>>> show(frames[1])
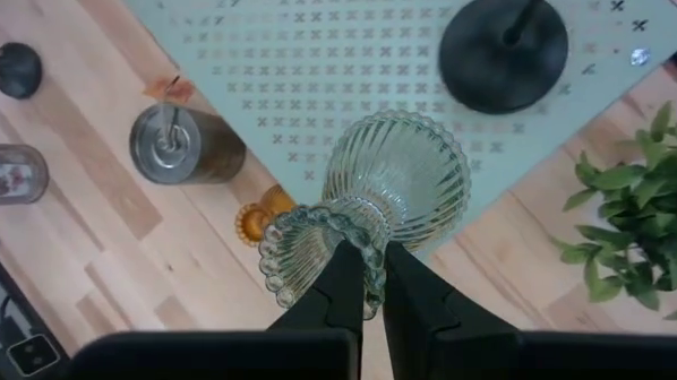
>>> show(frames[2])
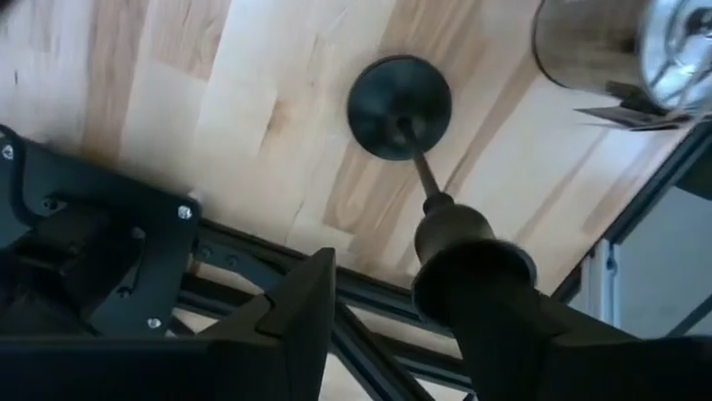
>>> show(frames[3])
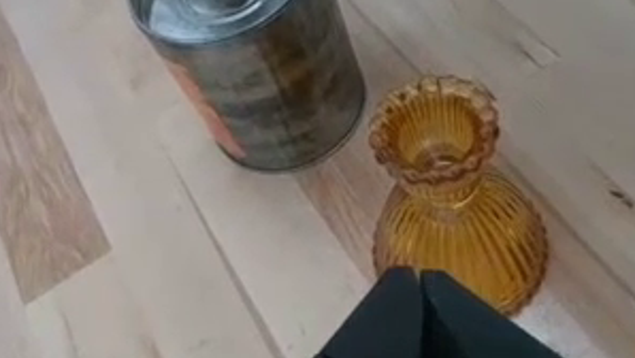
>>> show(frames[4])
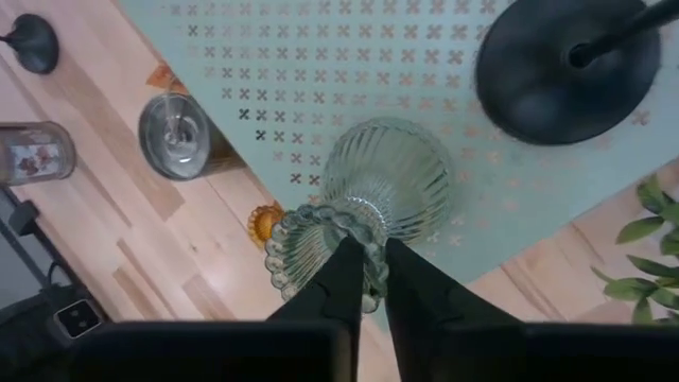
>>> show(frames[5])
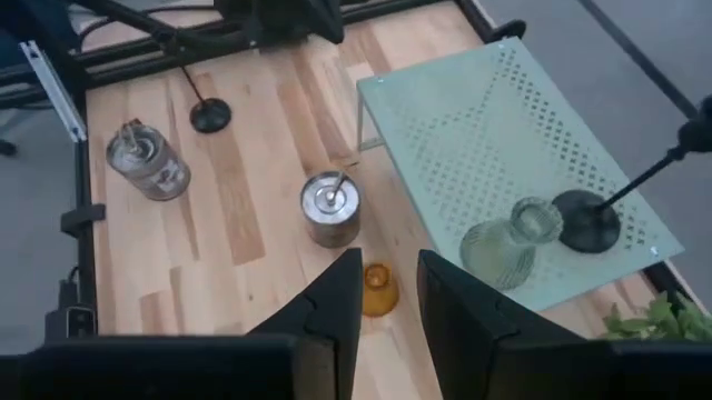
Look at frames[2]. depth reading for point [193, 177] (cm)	26.0
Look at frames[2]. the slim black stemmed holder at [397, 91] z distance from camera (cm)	22.7
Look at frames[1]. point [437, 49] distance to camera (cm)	21.9
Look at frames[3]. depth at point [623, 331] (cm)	24.4
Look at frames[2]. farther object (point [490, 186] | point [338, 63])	point [490, 186]
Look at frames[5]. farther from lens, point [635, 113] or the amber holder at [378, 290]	point [635, 113]
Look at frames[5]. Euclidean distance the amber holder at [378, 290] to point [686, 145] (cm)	29.7
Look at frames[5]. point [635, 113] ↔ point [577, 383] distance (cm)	218.4
